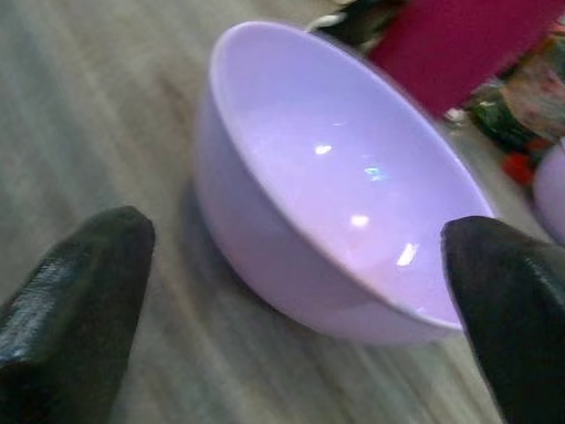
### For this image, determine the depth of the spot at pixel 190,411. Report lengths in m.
Looks like 0.128m.

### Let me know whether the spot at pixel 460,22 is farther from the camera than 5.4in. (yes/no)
Yes

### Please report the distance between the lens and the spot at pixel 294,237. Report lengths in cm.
Close to 11.4cm.

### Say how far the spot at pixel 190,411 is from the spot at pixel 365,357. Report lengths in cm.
About 8.2cm.

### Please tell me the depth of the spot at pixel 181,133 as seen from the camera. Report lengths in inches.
Depth: 7.9in.

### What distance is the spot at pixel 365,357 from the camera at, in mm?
184mm from the camera.

